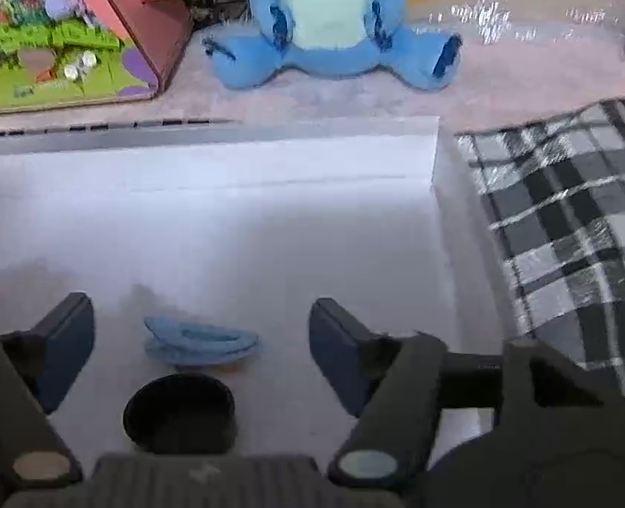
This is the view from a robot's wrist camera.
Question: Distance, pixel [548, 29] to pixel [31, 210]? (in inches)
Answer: 14.4 inches.

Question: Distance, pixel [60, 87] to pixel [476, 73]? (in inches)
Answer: 11.0 inches.

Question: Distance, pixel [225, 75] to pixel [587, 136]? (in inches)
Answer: 8.6 inches.

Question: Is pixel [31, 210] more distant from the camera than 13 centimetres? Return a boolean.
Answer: True

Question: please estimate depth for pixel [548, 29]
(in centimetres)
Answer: 36.6 centimetres.

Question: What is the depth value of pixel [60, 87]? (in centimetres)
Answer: 33.8 centimetres.

